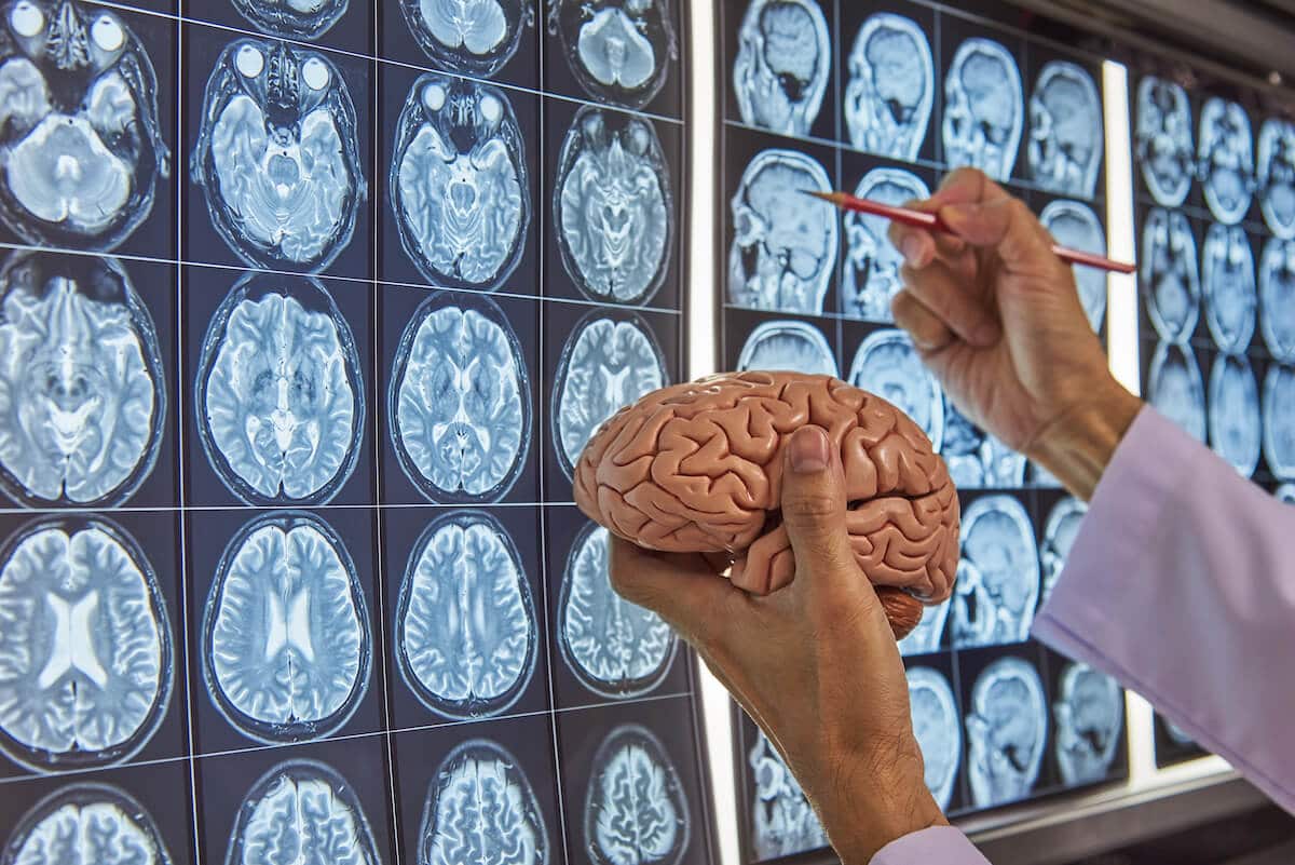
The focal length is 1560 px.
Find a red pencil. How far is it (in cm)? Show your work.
Pixel: (940, 226)
Edge pixels: (803, 189), (1134, 270)
Apparent span = √((1134 − 803)² + (270 − 189)²) = 341 px
True span ≈ 16.8 cm
Distance = focal length × true span / apparent span = 1560 × 16.8 / 341 = 76.9 cm
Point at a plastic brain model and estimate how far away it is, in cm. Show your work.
Pixel: (738, 478)
Edge pixels: (588, 444), (956, 519)
Apparent span = √((956 − 588)² + (519 − 444)²) = 376 px
True span ≈ 14.3 cm
Distance = focal length × true span / apparent span = 1560 × 14.3 / 376 = 59.3 cm
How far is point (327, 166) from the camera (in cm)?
66.0
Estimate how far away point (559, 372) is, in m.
0.713
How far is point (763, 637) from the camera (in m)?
0.585
